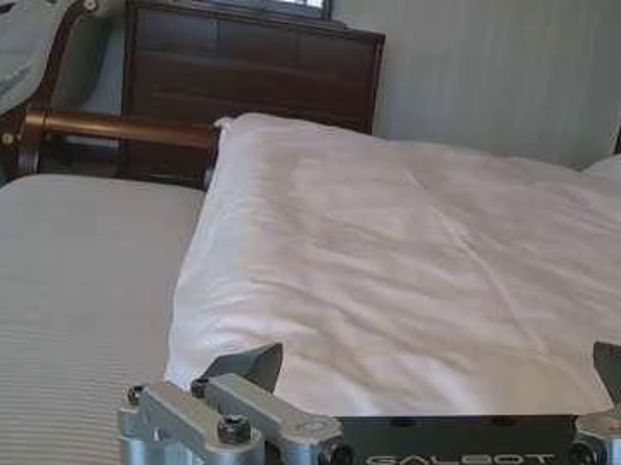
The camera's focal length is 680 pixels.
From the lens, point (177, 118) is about 3.188 meters away.
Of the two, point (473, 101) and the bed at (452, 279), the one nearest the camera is the bed at (452, 279).
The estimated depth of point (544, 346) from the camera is 0.627 meters.
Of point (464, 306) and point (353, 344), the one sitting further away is point (464, 306).
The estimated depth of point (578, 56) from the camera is 3.680 meters.
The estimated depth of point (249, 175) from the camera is 1.229 meters.
